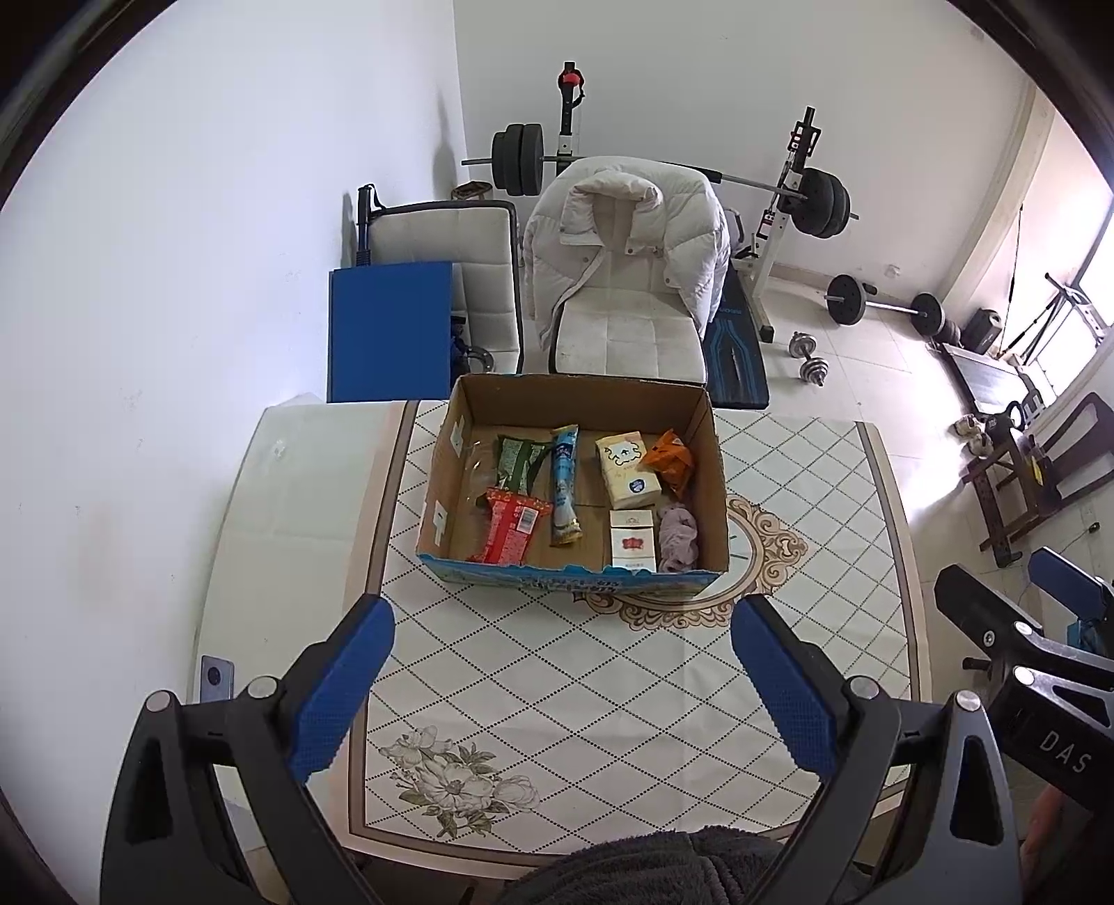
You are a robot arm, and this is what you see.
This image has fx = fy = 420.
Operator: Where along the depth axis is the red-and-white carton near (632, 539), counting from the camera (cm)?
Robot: 54.1
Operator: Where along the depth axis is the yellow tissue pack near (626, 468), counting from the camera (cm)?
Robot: 55.5
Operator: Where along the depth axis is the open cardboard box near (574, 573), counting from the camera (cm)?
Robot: 42.8
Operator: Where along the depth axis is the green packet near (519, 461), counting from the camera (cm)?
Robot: 55.8
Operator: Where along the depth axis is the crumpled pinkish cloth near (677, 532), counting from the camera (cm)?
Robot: 51.4
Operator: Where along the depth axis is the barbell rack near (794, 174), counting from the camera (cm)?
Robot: 131.9
